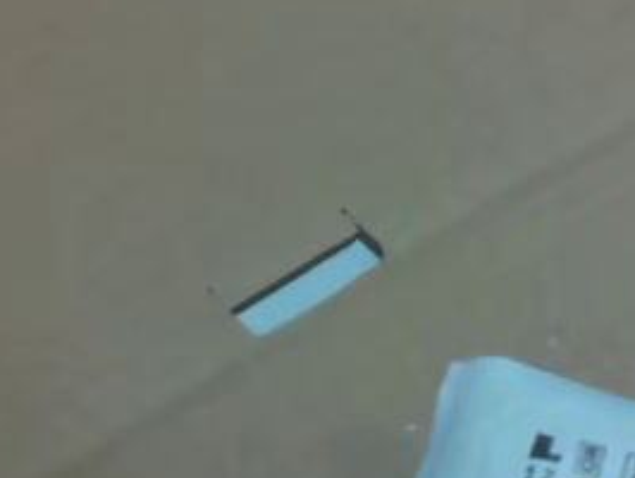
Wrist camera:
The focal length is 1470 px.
Of the surface at <407, 142> and the surface at <371, 402>, the one in front from the camera's view is the surface at <371, 402>.
The surface at <407, 142> and the surface at <5, 178> are seven centimetres apart.
The distance from the surface at <371, 402> to the surface at <60, 307> is five centimetres.
Given the surface at <60, 307> and the surface at <471, 25>, the farther one from the lens is the surface at <471, 25>.
The scene depth at the surface at <5, 178> is twenty-five centimetres.
The surface at <605, 218> and the surface at <471, 25> are five centimetres apart.
The distance from the camera to the surface at <51, 41> is twenty-eight centimetres.
